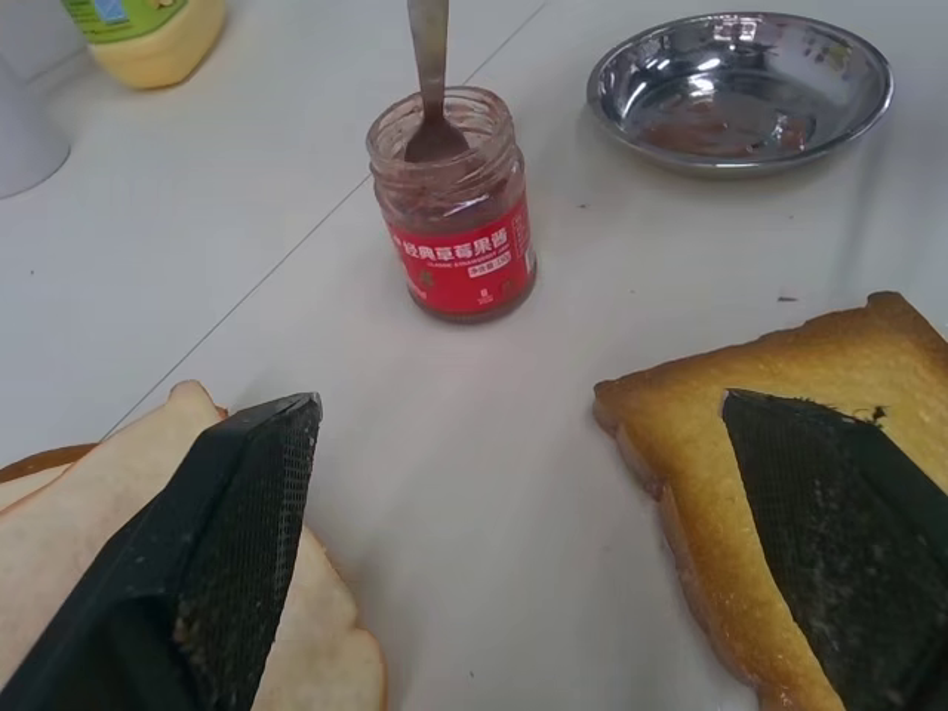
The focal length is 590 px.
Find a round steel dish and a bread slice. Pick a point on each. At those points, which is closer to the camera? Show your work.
Round steel dish: at (729, 95), depth ~ 31.6 cm
Bread slice: at (856, 362), depth ~ 18.7 cm
Comparison: 18.7 < 31.6
Answer: bread slice
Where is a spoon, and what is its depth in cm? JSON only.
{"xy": [436, 141], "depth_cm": 20.1}
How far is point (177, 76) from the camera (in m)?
0.44
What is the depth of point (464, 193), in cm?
19.7
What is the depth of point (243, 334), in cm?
26.8
